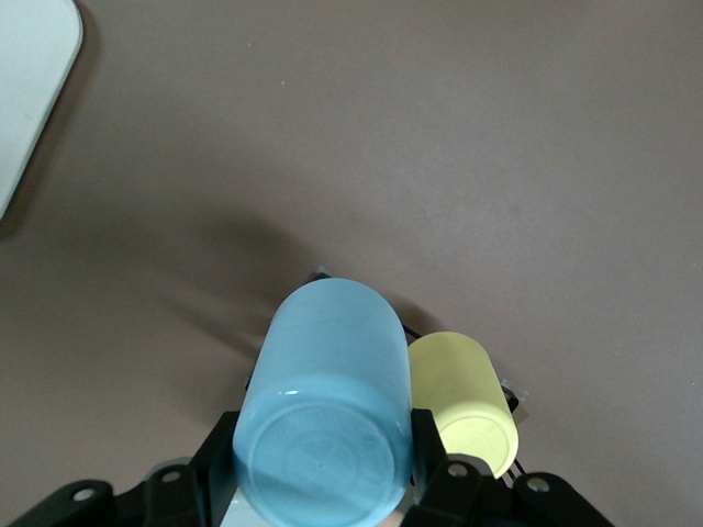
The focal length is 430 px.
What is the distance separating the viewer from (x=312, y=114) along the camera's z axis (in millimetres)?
353

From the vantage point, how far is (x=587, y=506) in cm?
9.6

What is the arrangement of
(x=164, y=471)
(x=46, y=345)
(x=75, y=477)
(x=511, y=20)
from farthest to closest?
(x=75, y=477) > (x=46, y=345) > (x=511, y=20) > (x=164, y=471)

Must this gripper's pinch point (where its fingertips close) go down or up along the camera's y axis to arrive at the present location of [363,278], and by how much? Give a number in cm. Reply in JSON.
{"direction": "up", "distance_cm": 5.3}

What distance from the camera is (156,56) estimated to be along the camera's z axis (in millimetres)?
339

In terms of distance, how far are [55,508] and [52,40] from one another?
0.371 m

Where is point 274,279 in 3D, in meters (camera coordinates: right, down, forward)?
(-0.072, 0.010, 0.382)

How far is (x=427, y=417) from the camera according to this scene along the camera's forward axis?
148mm

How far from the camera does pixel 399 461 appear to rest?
128 millimetres

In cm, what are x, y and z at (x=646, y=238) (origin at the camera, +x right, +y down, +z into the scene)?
(26.7, -2.7, 38.6)

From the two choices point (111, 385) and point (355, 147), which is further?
point (111, 385)

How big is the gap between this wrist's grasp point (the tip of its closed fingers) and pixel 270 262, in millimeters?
233

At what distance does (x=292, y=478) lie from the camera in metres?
0.128

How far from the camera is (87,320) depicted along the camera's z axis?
15.07 inches

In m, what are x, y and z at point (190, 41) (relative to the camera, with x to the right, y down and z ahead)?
(-0.132, -0.182, 0.338)

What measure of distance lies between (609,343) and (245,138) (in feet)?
1.263

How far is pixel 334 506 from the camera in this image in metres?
0.129

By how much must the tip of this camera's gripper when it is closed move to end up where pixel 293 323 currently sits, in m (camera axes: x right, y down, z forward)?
(-0.013, -0.041, 0.001)

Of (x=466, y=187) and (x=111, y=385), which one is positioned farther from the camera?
(x=111, y=385)

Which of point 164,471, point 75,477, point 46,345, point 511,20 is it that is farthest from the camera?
point 75,477

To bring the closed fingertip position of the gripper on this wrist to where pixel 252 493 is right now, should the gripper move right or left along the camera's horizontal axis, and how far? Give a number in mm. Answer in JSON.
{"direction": "left", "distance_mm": 21}

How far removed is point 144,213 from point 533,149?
0.340 metres

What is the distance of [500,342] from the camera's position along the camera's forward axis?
15.83 inches

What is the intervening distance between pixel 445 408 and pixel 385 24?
295 mm

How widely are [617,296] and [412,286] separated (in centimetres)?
19.5

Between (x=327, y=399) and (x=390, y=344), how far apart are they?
48 millimetres

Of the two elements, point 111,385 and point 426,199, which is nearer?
point 426,199
